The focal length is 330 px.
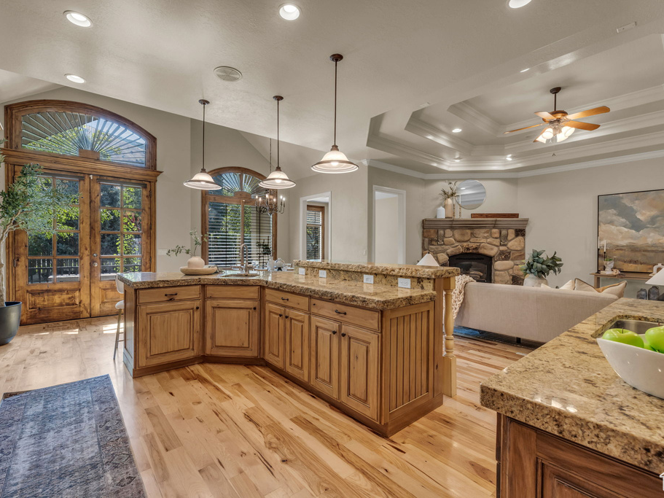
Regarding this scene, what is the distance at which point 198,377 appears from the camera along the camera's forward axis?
9.45ft

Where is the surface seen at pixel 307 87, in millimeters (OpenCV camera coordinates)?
(-256, -1674, 3366)

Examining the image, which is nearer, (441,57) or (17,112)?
(441,57)

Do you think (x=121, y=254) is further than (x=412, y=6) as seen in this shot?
Yes

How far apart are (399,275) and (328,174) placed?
445 cm

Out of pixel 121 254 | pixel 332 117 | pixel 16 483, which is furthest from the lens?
pixel 121 254

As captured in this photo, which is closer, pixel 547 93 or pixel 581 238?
pixel 547 93

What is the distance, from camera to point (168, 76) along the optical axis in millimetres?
3070

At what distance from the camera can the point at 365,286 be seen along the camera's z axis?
101 inches

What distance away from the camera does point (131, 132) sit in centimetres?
547

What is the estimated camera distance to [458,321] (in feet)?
14.3

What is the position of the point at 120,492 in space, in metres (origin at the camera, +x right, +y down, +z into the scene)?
(-1.04, 1.20, 1.56)

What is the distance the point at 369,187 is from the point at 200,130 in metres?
3.60

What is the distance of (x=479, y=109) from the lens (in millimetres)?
4891

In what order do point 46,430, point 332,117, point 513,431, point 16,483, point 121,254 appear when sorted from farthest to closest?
point 121,254 → point 332,117 → point 46,430 → point 16,483 → point 513,431

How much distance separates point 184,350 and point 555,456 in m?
3.08

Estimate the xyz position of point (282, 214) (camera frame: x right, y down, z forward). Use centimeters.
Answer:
(-119, -81, 765)

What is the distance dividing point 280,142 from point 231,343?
15.3ft

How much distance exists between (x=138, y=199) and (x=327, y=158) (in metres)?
4.21

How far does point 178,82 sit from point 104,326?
3600 mm

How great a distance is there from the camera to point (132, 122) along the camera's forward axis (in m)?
5.40

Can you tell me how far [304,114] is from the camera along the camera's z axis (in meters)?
4.03

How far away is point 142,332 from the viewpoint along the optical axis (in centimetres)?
282
